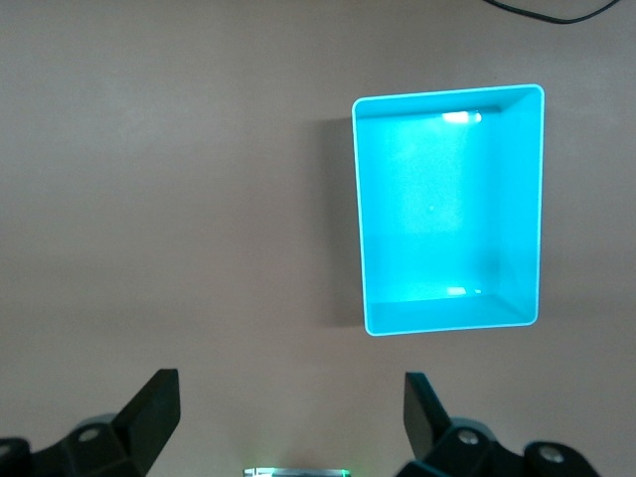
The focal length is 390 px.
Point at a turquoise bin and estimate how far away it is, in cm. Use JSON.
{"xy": [449, 161], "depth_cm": 58.1}
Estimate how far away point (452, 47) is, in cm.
55.7
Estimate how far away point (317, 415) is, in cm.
67.0
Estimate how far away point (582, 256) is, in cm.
60.7
